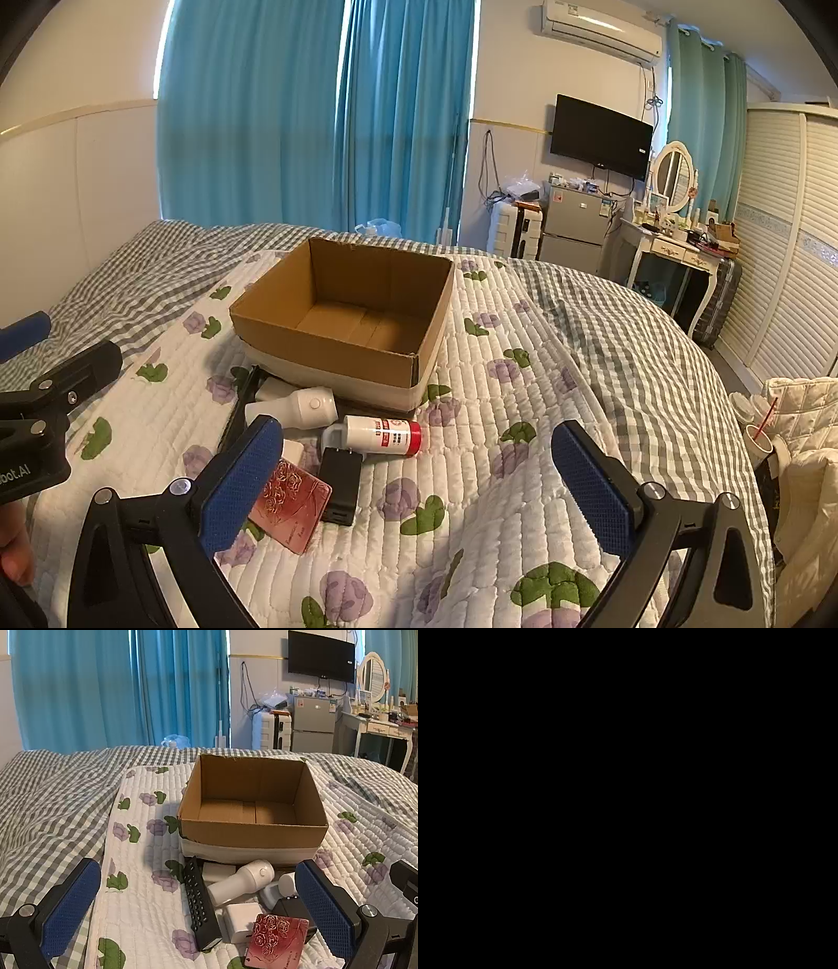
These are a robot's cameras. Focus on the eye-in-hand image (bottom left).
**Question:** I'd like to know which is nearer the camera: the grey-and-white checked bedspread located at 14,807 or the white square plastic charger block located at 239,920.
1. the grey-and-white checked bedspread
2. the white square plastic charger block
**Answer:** 2

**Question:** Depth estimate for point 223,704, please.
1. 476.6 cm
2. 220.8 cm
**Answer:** 2

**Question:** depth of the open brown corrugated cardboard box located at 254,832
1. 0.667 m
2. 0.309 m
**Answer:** 2

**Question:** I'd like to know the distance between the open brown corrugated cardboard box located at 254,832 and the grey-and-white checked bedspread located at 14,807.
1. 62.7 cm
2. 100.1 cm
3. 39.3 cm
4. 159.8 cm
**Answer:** 1

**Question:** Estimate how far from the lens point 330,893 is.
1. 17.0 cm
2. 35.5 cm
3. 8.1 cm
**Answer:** 3

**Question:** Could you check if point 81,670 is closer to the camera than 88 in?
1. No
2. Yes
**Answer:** 2

